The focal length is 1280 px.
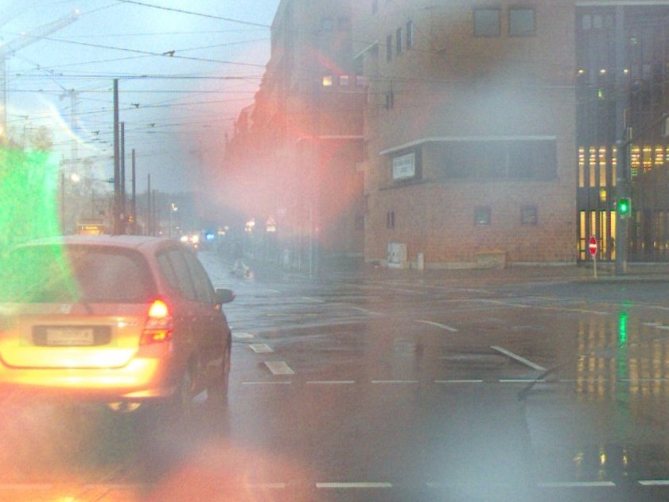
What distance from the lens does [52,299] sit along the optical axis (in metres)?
9.62

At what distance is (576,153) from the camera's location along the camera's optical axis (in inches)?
2585

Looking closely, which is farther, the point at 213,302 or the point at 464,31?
the point at 464,31

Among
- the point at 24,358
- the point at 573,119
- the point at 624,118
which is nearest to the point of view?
the point at 24,358

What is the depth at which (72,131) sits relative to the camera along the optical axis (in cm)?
955

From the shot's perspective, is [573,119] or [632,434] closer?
[632,434]

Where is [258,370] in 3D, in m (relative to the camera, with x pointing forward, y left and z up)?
(9.62, 0.56, -0.84)

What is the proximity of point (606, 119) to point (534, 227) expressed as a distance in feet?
21.3

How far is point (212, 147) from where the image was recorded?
31.5 ft

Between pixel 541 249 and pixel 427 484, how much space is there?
194 feet

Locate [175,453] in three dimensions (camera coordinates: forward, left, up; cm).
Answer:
(951, 115, -141)

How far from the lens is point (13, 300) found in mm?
9567

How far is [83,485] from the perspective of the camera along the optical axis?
30.8ft

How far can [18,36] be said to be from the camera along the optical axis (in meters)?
11.3

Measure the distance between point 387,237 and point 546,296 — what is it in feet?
146

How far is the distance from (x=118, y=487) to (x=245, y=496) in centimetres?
197

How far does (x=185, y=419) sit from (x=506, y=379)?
528cm

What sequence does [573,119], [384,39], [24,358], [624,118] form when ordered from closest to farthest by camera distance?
[24,358] → [624,118] → [573,119] → [384,39]

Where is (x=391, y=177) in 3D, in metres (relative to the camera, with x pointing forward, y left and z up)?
(76.74, -3.43, 4.22)

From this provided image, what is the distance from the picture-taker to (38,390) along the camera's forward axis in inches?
371

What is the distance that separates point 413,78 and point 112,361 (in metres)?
61.6

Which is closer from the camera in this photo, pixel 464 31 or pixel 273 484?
pixel 273 484

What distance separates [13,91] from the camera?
965 cm
